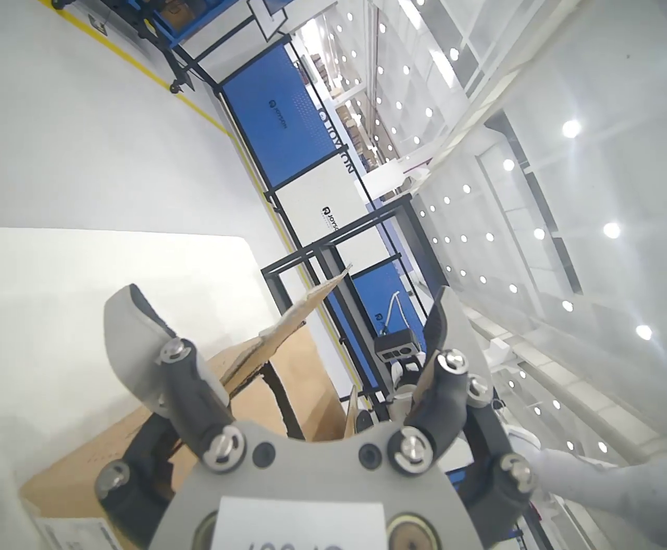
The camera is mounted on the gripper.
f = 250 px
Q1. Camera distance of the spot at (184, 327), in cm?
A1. approximately 38 centimetres

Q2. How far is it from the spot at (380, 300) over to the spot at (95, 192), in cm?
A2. approximately 275 centimetres

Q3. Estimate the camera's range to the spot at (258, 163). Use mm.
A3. approximately 3069 millimetres

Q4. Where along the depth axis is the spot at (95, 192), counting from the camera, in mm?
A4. approximately 1033 millimetres

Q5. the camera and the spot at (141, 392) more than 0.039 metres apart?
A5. yes

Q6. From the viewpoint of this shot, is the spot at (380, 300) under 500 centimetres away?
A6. yes

